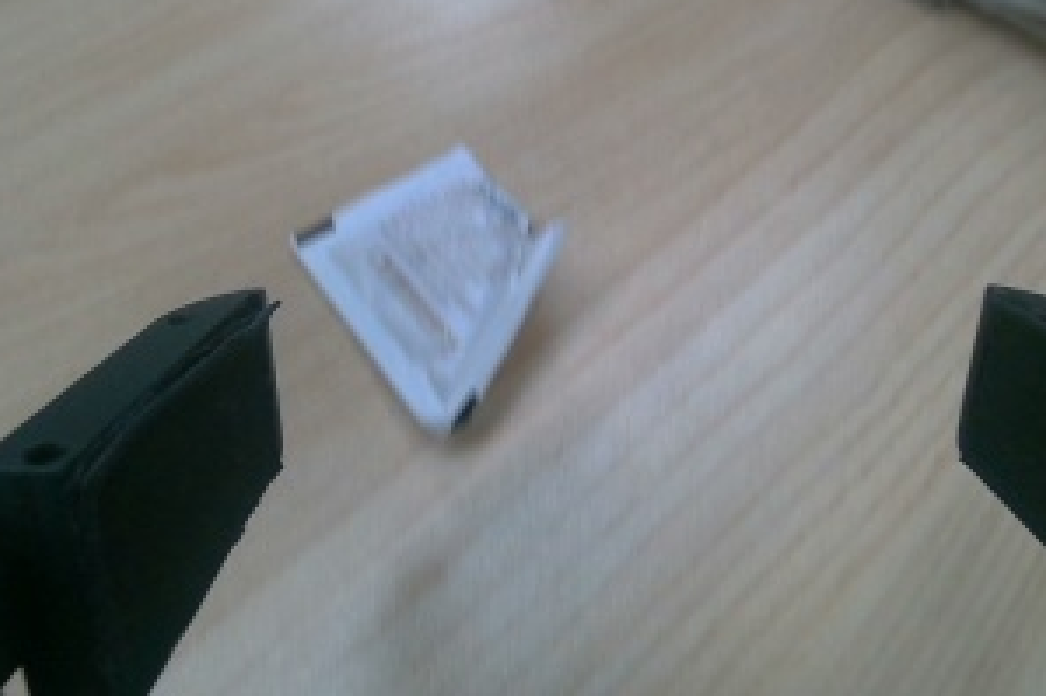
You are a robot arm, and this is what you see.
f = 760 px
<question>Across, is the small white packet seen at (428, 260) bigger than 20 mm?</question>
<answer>Yes.</answer>
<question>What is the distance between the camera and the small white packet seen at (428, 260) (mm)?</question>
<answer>172 mm.</answer>
